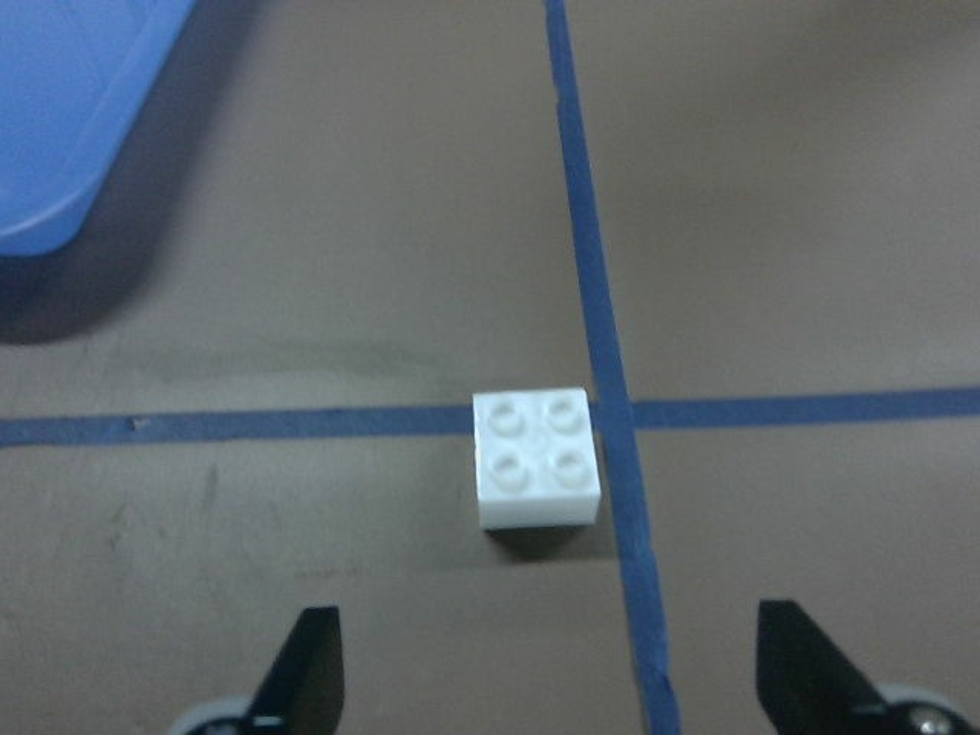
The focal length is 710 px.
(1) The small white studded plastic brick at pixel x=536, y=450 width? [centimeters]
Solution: 3.1cm
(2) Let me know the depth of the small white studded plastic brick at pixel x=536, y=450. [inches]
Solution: The small white studded plastic brick at pixel x=536, y=450 sits about 7.4in away.
